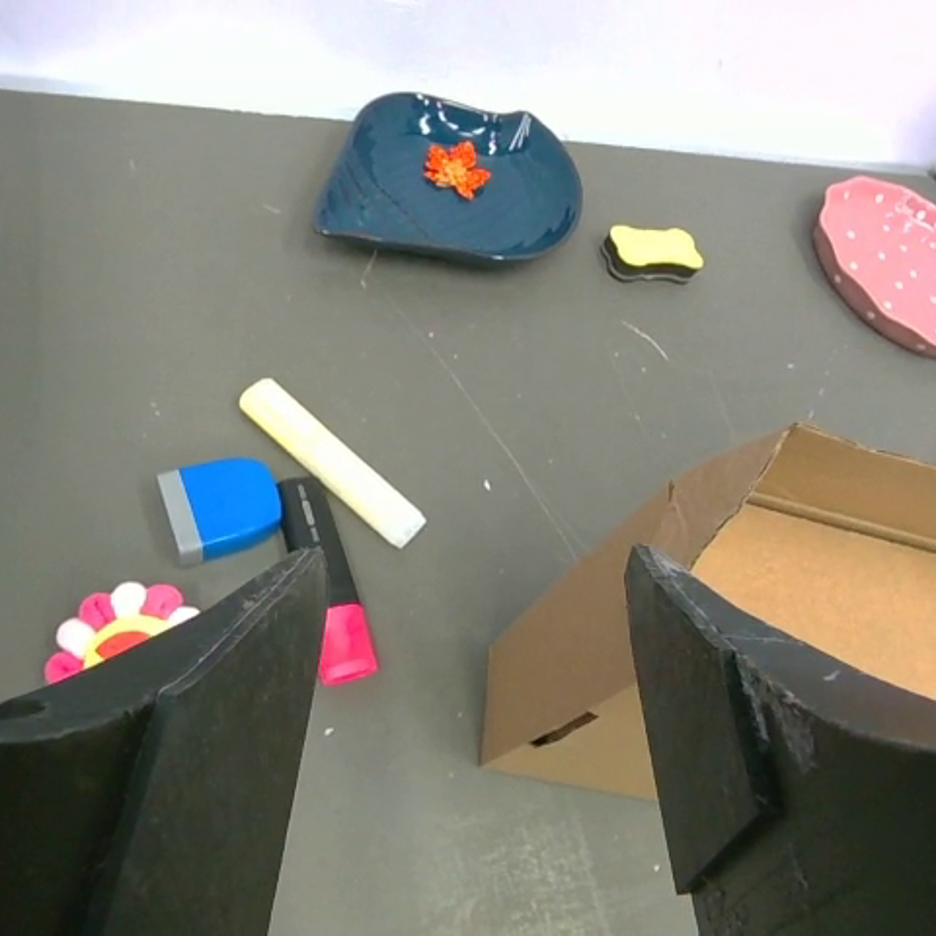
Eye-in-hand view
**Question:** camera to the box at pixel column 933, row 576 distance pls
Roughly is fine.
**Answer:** 25 cm

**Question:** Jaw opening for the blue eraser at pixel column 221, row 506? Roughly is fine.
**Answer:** 5 cm

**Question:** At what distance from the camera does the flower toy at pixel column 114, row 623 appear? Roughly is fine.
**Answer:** 32 cm

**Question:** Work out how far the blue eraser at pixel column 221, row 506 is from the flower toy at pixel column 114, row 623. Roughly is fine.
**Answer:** 7 cm

